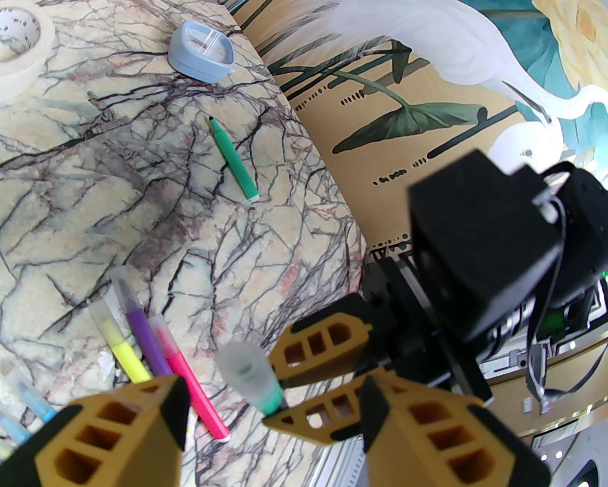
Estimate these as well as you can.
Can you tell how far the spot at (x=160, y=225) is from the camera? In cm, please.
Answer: 28.1 centimetres
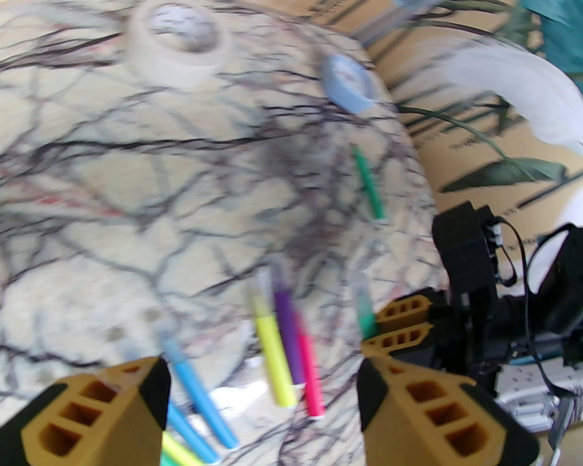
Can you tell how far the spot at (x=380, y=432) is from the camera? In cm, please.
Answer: 6.6 centimetres
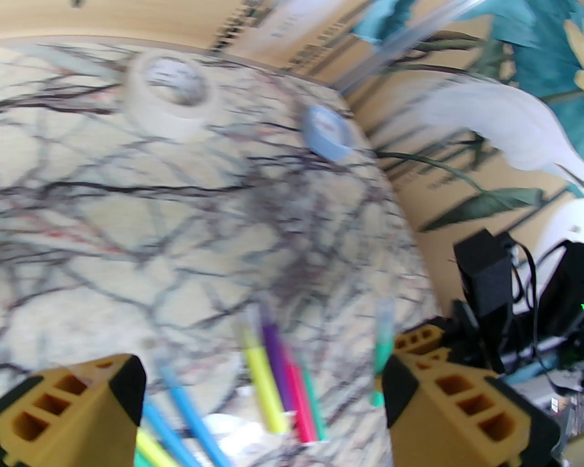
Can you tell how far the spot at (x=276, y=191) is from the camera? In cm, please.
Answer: 38.9 centimetres
